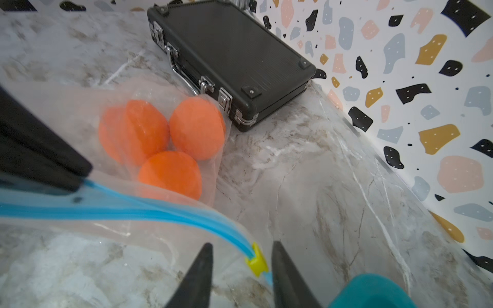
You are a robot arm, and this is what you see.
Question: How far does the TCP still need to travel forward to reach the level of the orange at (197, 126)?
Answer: 14.3 cm

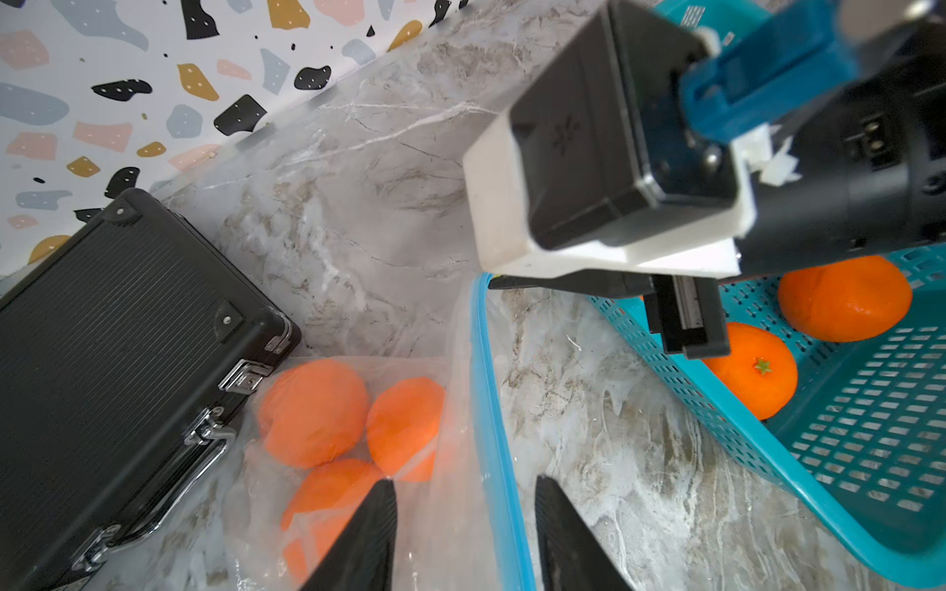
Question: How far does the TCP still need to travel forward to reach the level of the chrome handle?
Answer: 13.0 cm

